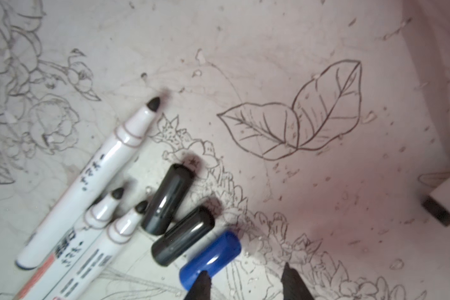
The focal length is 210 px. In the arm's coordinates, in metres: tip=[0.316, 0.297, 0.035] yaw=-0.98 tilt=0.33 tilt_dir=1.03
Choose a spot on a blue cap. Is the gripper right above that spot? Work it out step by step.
Blue cap: at (211, 258)
Where the gripper would land: (249, 252)
Gap right in the image ~ -0.018 m
Gap up in the image ~ 0.001 m
Image right, in the arm's axes = (cos(yaw), sin(yaw)) = (cos(-0.98), sin(-0.98)) = (0.557, -0.830)
Image up, in the arm's axes = (-sin(yaw), cos(yaw)) = (0.830, 0.557)
Move = gap right * image right + gap up * image up = -0.018 * (0.557, -0.830) + 0.001 * (0.830, 0.557) = (-0.009, 0.015) m
New position = tip + move = (0.316, 0.297) + (-0.009, 0.015) = (0.307, 0.312) m
Length of the move = sqrt((-0.009)**2 + 0.015**2) = 0.017 m
Lined up (within 0.02 m)? 0.017 < 0.02, so yes
